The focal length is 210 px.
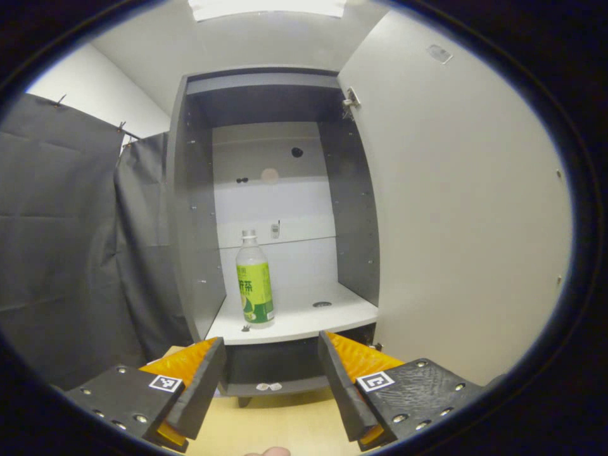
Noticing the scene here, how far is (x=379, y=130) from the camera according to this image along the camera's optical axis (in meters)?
0.310

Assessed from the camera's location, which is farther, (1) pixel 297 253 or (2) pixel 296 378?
(1) pixel 297 253

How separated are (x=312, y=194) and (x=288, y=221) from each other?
0.124 m

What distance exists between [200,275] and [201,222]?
136 mm

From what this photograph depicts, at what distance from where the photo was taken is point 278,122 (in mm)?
610

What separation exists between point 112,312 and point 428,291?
46.15 inches

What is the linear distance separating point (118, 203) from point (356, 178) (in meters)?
1.153

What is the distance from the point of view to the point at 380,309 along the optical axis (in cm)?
36.1

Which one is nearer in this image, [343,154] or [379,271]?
[379,271]

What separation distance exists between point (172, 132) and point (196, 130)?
147mm

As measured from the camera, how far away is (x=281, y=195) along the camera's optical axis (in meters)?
0.605

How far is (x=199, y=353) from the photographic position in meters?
0.092

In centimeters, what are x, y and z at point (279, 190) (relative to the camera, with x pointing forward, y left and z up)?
(60.4, 7.2, 13.1)

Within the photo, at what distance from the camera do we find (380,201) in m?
0.354

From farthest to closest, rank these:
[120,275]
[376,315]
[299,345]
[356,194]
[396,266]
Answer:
[120,275]
[299,345]
[356,194]
[376,315]
[396,266]

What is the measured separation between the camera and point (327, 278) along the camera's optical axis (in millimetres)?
640

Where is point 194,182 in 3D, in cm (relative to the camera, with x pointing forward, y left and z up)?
(37.2, 22.6, 11.1)

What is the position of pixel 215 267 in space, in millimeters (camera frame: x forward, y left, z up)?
(488, 230, -120)

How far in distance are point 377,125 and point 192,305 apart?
19.02 inches

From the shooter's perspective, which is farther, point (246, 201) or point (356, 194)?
point (246, 201)

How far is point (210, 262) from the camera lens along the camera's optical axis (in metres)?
0.440

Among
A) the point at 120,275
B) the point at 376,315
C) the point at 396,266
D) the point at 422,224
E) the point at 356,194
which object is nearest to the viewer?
the point at 422,224

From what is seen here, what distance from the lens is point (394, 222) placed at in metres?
0.324
